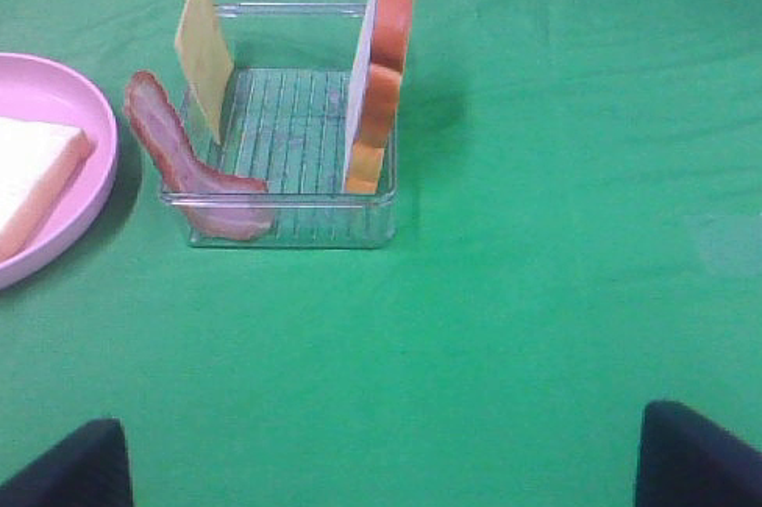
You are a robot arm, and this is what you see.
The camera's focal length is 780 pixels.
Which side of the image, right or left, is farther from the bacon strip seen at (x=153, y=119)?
right
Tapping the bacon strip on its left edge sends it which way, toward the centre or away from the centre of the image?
toward the centre
